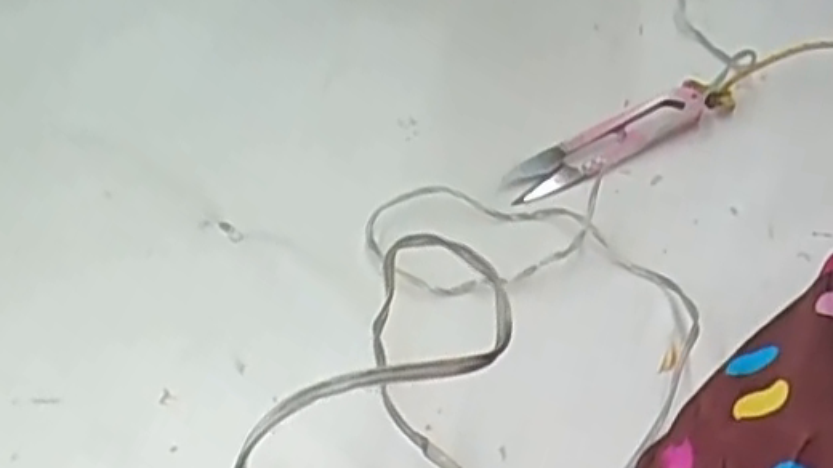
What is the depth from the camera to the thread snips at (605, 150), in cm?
42.5
